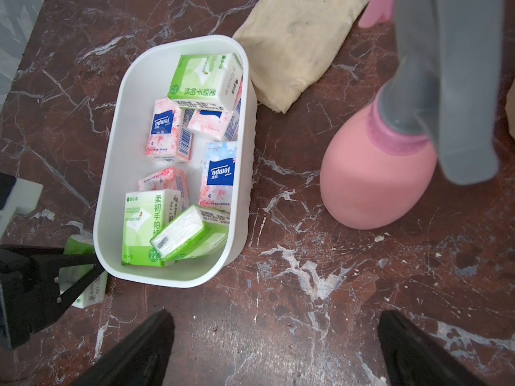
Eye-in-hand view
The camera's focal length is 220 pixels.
Camera view: the pink spray bottle left or right of the gripper? Reply in plain English.
Answer: right
Camera view: the white storage box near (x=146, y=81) left or right of the gripper? Reply in plain English.
Answer: left
I need the approach-axis distance from the fingertips to the pink spray bottle. In millimetres, please. Reply in plain English.
Answer: Estimated 11 millimetres.
Determine if the end effector, advanced 360 millimetres along its pointing direction, would still be short of the white storage box.
Answer: No.
Say whether I should move up or down, in my camera's view, to point at the pink spray bottle. Reply in plain English.
Answer: Up, toward the pink spray bottle.
Up or down, and how much, to bring the fingers in line with the white storage box in the wrist camera picture in millimetres? Reply in plain English.
Answer: Go 85 millimetres up.
